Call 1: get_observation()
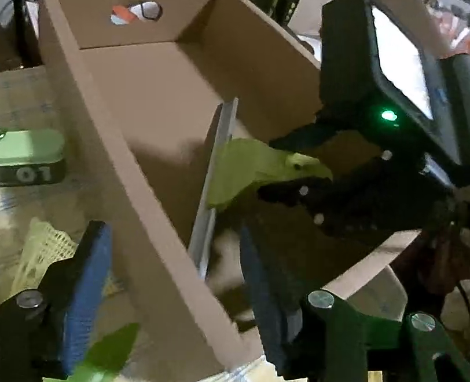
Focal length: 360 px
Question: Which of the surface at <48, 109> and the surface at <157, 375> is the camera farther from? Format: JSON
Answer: {"answer": "surface at <48, 109>"}

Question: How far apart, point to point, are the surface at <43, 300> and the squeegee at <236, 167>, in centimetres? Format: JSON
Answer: {"answer_cm": 21.1}

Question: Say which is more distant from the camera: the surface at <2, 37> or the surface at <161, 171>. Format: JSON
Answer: {"answer": "surface at <2, 37>"}

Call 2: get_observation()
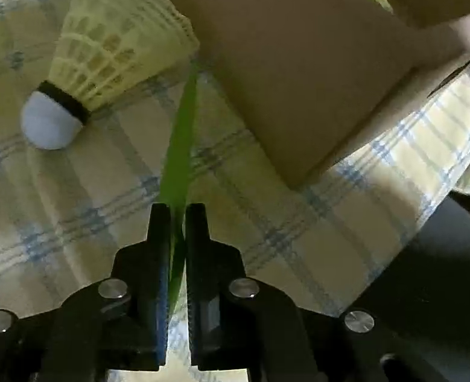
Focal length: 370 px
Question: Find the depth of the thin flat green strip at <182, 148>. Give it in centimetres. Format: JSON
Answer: {"answer_cm": 14.0}

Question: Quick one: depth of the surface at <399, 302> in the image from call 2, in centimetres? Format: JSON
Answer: {"answer_cm": 17.6}

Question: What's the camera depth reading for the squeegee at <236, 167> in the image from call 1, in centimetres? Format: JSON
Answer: {"answer_cm": 27.5}

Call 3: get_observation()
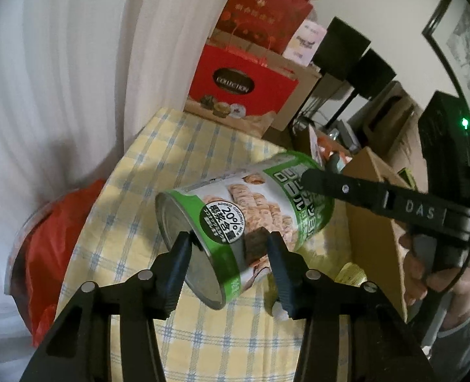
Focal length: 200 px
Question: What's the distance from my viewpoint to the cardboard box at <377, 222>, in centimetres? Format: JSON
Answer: {"answer_cm": 25.9}

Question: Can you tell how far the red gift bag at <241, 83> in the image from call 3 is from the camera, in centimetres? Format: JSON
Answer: {"answer_cm": 48.3}

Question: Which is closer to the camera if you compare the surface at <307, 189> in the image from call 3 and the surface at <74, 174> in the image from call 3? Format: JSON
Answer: {"answer": "surface at <307, 189> in the image from call 3"}

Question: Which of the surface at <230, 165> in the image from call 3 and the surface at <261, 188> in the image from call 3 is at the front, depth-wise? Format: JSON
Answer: {"answer": "surface at <261, 188> in the image from call 3"}

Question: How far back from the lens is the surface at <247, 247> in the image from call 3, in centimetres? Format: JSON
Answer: {"answer_cm": 11.5}

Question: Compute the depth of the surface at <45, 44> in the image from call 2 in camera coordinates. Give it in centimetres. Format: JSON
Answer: {"answer_cm": 17.4}

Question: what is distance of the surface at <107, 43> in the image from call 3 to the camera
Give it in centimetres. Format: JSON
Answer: {"answer_cm": 13.7}

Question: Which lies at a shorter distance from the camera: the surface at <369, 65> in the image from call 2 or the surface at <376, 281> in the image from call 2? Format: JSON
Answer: {"answer": "surface at <369, 65> in the image from call 2"}

